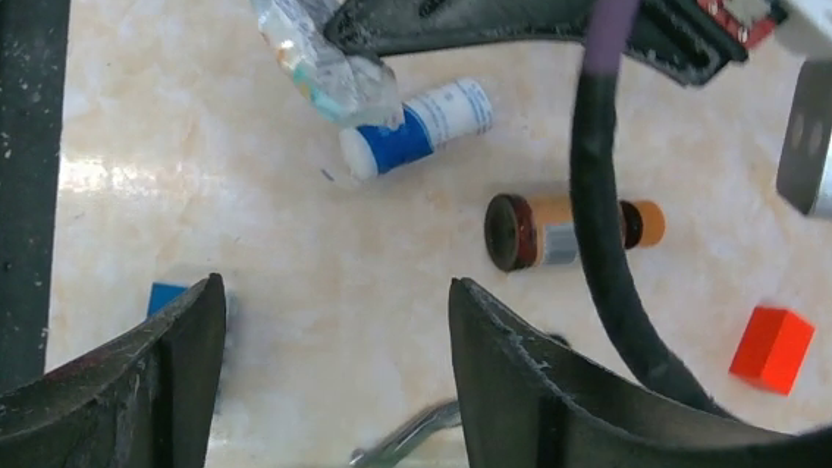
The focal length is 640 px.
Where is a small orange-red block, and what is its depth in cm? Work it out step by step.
Pixel: (778, 335)
Opposite edges: (757, 387), (788, 309)
Apparent span = sqrt((788 - 757)**2 + (387 - 309)**2) = 84 px
Physical span ~ 5.3 cm
Depth = focal length * physical span / apparent span = 640 * 5.3 / 84 = 40.4 cm
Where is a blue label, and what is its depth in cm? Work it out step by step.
Pixel: (401, 144)
Opposite edges: (371, 151), (425, 127)
Apparent span = sqrt((425 - 371)**2 + (151 - 127)**2) = 59 px
Physical span ~ 3.3 cm
Depth = focal length * physical span / apparent span = 640 * 3.3 / 59 = 35.8 cm
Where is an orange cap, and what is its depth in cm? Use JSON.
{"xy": [652, 216], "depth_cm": 36.9}
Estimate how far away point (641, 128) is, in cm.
41.1
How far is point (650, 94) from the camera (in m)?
0.41
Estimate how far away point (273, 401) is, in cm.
34.4
